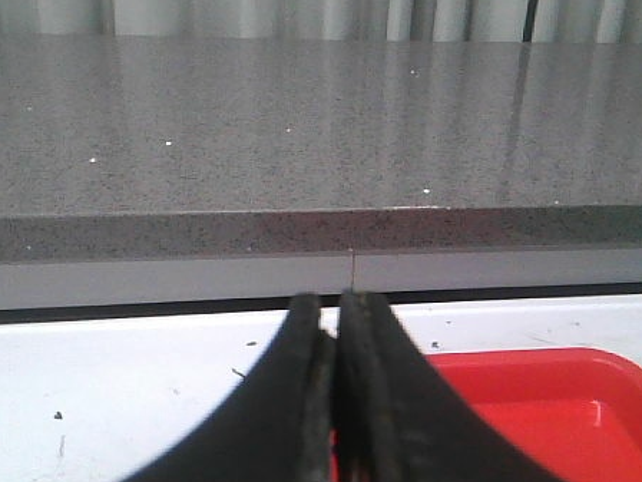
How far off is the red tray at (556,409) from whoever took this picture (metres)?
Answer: 0.506 m
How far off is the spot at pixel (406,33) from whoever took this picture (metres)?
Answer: 1.188 m
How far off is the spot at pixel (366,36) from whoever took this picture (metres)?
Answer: 1.201 m
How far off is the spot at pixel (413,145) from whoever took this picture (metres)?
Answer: 0.717 m
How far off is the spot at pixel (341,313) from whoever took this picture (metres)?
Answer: 0.117 m
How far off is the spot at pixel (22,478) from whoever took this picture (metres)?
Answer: 0.449 m
